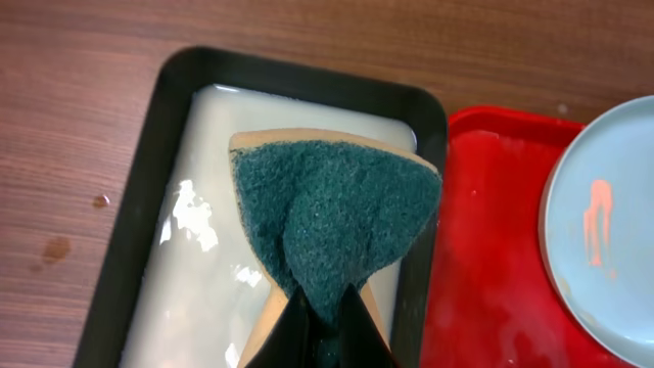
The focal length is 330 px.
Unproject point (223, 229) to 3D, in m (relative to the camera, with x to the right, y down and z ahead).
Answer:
(-0.073, 0.031, 0.232)

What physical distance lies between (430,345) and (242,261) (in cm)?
14.1

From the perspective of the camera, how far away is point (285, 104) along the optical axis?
0.25 meters

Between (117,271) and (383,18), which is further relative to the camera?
(383,18)

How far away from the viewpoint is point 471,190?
245 millimetres

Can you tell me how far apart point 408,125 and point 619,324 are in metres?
0.20

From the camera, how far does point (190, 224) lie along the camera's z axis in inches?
9.10

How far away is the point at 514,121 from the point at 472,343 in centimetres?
16.2

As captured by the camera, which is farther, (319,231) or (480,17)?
(480,17)

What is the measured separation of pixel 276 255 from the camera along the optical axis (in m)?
0.08

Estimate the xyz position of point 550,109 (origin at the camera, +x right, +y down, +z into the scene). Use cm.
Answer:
(17.8, -6.0, 26.3)

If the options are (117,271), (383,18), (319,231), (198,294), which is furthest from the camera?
(383,18)

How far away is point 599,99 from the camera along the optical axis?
10.49 inches

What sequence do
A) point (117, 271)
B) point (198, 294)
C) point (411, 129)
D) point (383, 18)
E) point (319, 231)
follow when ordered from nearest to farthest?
point (319, 231)
point (117, 271)
point (198, 294)
point (411, 129)
point (383, 18)

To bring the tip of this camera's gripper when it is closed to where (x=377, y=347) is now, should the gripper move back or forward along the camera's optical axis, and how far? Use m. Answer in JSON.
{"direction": "back", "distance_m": 0.033}

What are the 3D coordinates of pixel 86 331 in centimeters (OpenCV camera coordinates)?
(-13.1, 8.0, 17.9)

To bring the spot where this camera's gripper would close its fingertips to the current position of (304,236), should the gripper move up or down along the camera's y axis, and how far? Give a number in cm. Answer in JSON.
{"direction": "up", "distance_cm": 2.1}

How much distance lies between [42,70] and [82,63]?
0.095ft

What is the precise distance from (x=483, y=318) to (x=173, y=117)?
257mm

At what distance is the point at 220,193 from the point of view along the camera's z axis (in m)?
0.24

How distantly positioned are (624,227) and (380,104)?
0.20 m

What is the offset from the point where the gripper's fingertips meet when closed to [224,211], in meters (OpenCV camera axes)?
(-0.072, -0.015, 0.139)

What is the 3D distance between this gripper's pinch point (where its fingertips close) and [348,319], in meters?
0.02

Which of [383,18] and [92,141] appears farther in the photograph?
[383,18]

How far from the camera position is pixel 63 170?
0.24m

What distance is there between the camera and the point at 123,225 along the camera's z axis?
19.6 cm

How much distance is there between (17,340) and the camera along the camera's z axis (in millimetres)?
215
